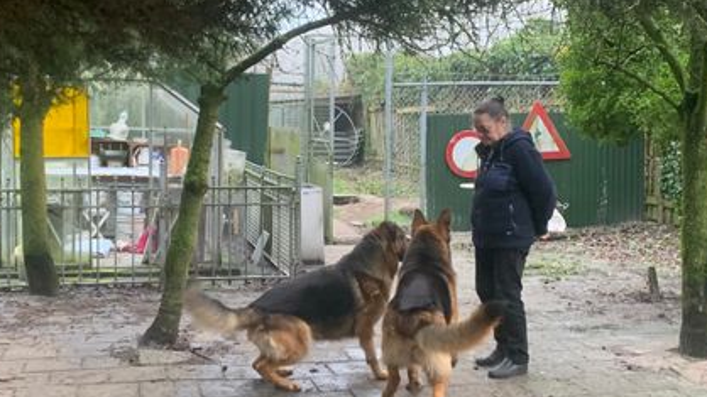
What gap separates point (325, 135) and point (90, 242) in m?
5.91

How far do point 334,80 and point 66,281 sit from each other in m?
5.00

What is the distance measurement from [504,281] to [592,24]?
1981 millimetres

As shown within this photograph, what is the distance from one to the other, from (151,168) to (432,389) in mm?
6685

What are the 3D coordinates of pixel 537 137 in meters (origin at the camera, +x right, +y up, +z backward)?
(3.00, 1.00, -15.35)

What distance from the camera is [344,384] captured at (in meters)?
6.41

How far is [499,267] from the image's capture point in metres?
6.43

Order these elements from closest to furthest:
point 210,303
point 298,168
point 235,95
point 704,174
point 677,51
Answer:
point 210,303 → point 704,174 → point 677,51 → point 298,168 → point 235,95

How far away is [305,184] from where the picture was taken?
11916 mm

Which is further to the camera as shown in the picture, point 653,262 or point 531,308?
point 653,262

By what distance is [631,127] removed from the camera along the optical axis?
12681 mm

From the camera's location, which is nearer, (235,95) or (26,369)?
(26,369)

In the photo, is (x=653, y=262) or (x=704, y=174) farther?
(x=653, y=262)

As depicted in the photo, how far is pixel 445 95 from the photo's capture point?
2070cm

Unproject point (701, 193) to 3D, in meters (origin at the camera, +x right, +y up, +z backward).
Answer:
(2.54, 0.04, -6.89)

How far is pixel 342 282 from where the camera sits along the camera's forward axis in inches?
246

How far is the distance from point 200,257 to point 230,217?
605mm

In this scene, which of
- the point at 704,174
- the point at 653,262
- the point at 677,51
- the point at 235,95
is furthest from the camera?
the point at 235,95

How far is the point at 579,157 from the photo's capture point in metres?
16.0

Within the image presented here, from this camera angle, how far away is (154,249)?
10.7 m

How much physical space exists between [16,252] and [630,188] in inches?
406

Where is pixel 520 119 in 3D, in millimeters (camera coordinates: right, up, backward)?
(2896, 1385, -16320)

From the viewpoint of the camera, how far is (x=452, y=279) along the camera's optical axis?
19.9 ft
